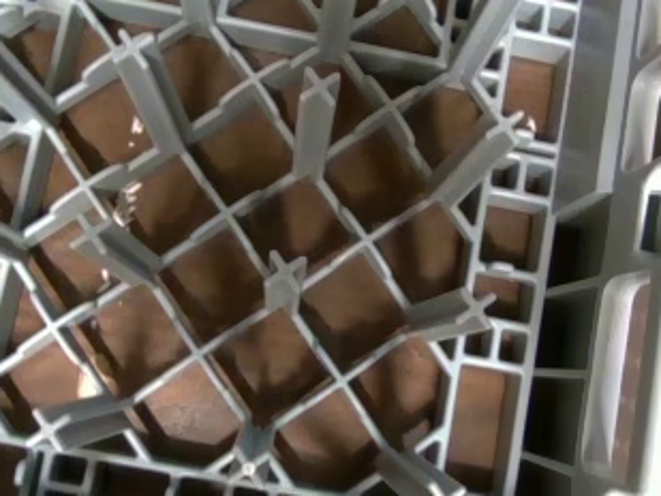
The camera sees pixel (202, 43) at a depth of 29 centimetres.
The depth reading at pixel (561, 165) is 28 centimetres.
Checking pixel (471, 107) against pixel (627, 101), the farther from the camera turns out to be pixel (471, 107).
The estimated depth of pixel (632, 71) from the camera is 24 centimetres.
